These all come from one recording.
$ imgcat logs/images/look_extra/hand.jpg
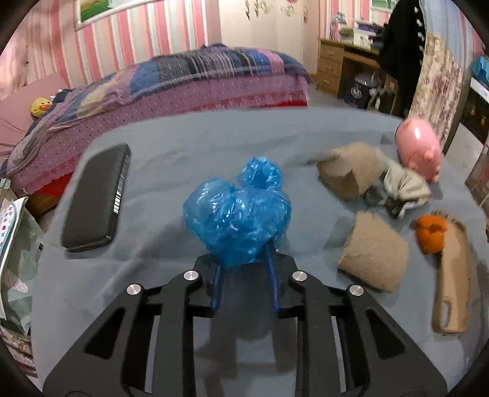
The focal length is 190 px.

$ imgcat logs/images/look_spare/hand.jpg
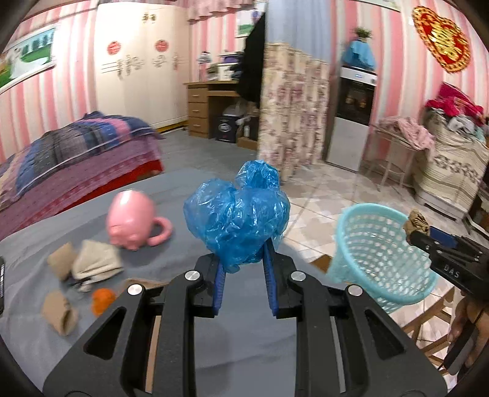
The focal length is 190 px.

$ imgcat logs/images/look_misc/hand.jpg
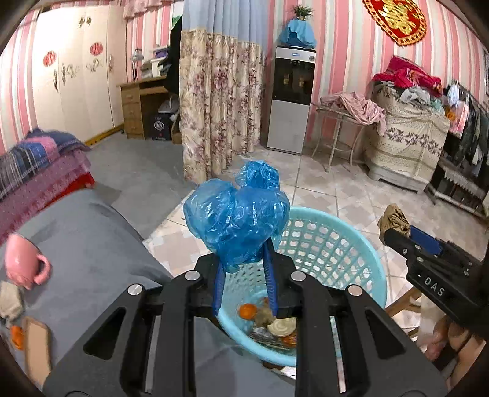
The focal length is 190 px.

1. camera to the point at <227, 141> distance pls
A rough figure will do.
1268 mm
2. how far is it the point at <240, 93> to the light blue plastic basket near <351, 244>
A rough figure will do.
1246 mm
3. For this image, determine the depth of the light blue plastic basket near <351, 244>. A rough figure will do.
275 mm
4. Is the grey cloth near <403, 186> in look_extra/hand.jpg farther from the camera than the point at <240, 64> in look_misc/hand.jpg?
no
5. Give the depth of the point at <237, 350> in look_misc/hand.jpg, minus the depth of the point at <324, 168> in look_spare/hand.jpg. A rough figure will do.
-1547 mm
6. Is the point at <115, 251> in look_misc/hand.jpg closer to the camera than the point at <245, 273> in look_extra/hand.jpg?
no
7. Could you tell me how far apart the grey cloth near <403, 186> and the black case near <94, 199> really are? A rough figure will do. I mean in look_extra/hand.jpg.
336 mm
